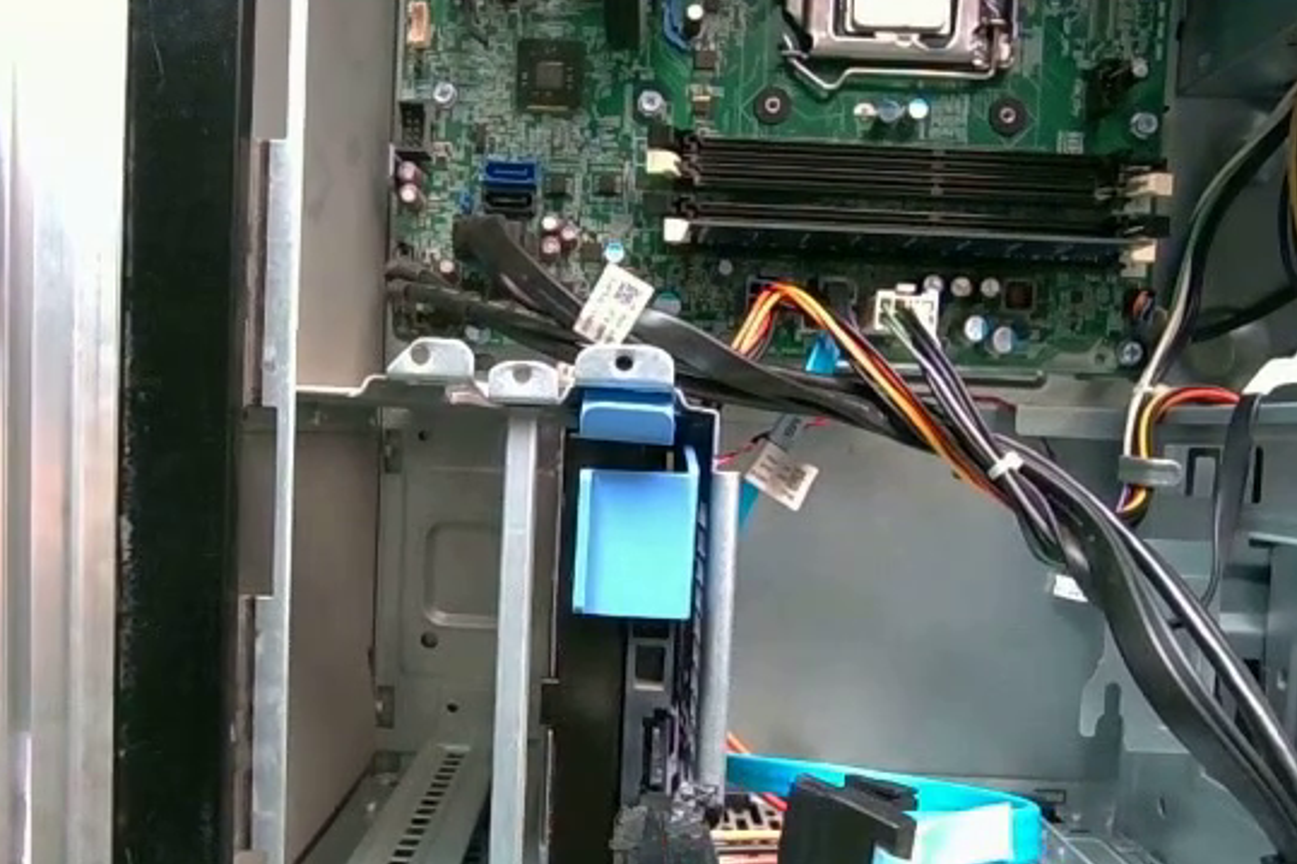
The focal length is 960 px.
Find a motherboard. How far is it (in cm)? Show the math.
Location: (884, 97)
Edge pixels: (397, 113), (1162, 135)
Apparent span = sqrt((1162 - 397)^2 + (135 - 113)^2) = 765 px
True span ≈ 24.2 cm
Depth = focal length * true span / apparent span = 960 * 24.2 / 765 = 30.4 cm
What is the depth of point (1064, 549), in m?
0.247
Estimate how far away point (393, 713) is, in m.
0.324
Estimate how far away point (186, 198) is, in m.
0.150
